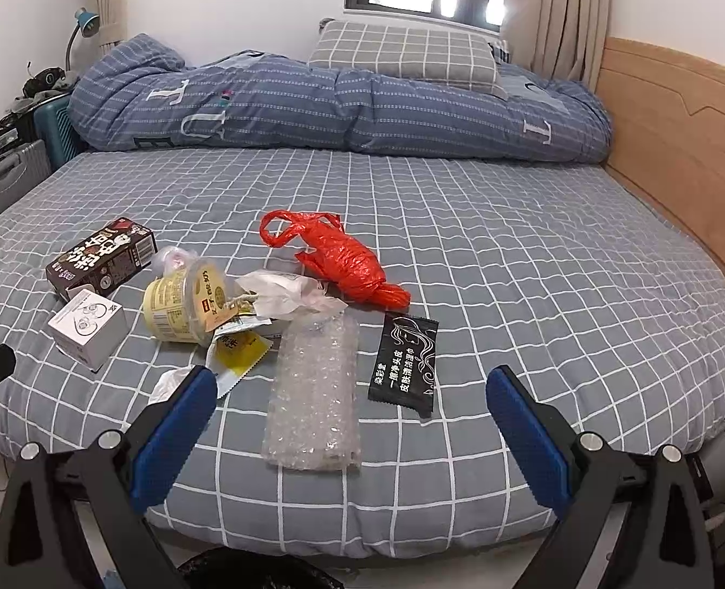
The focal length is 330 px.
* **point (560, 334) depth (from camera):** 35.7 cm.
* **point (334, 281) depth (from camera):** 36.7 cm.
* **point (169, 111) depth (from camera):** 74.3 cm.
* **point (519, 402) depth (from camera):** 8.8 cm.
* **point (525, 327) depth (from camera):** 36.8 cm.
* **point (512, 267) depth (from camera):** 45.8 cm.
